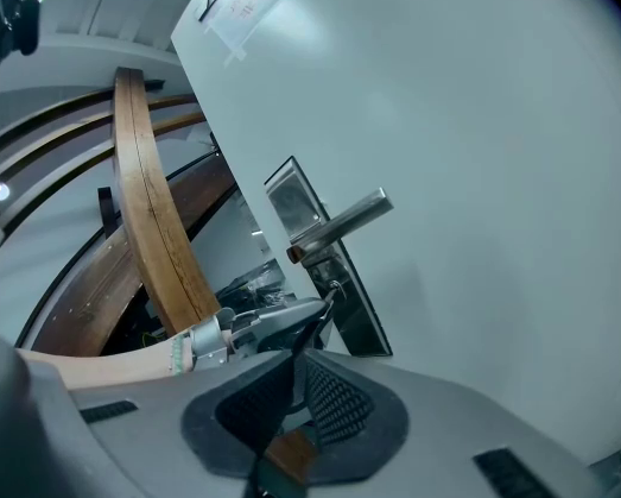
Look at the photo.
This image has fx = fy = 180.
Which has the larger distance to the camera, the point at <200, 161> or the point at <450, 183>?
The point at <200, 161>
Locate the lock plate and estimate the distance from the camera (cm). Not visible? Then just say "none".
<324, 266>, 25.3 centimeters
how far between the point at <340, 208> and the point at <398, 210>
6.9 centimeters
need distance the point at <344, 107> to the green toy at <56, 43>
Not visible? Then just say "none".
none
